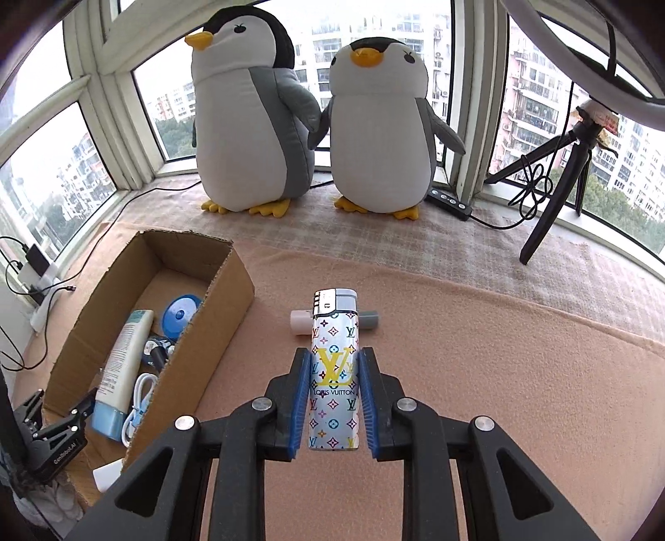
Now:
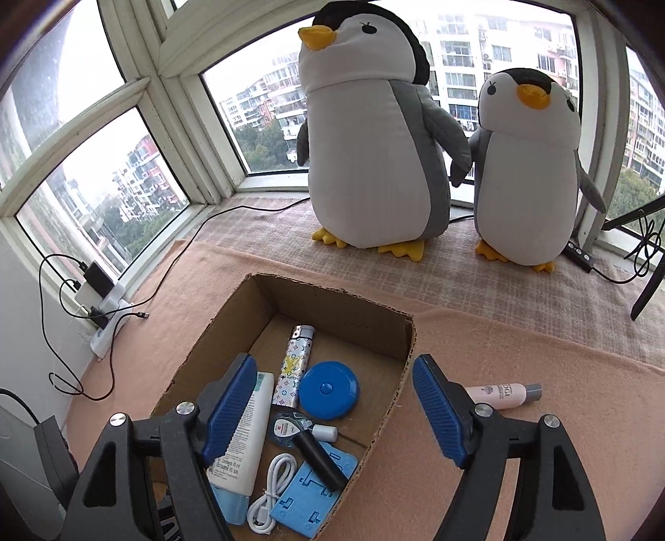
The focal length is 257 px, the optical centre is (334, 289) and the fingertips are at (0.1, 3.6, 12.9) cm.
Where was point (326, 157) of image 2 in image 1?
[205, 135]
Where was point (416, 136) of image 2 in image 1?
[270, 109]
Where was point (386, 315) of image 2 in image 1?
[219, 247]
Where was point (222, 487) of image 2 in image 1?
[101, 401]
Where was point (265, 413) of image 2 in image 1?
[142, 341]
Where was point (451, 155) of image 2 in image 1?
[303, 122]
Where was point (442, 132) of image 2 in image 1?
[292, 102]
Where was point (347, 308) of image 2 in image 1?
[197, 247]
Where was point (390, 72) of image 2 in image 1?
[251, 61]
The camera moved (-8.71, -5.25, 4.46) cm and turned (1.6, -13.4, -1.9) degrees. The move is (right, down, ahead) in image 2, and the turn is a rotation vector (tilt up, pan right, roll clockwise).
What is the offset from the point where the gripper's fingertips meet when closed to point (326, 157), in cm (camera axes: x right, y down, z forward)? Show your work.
Same point in image 1: (205, 135)
Lens distortion: too large to triangulate
Depth: about 24.9 cm
Right of the camera: about -0.9 cm
Down from the camera: about -14.1 cm
Offset = (right, down, depth) - fingertips = (-0.9, -14.1, 24.9) - (0.1, 3.6, 12.9) = (-1.0, -17.7, 12.0) cm
Would closing now pinch that exact spot? no
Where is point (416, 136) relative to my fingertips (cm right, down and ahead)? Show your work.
Same point in image 1: (270, 109)
Lens distortion: too large to triangulate
Depth: about 20.5 cm
Right of the camera: about 7.8 cm
Down from the camera: about -14.5 cm
Offset = (right, down, depth) - fingertips = (7.8, -14.5, 20.5) - (0.1, 3.6, 12.9) = (7.7, -18.1, 7.6) cm
Would closing now pinch that exact spot? no
